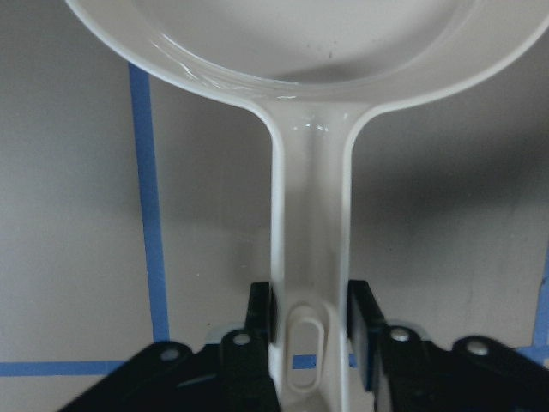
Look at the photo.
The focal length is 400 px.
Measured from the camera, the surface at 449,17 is 197 millimeters away.
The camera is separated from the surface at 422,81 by 187 millimeters.
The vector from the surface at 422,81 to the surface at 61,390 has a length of 272 millimeters.
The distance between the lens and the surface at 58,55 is 201 millimeters.
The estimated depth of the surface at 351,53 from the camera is 198 millimeters.
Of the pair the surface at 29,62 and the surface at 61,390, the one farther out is the surface at 61,390.
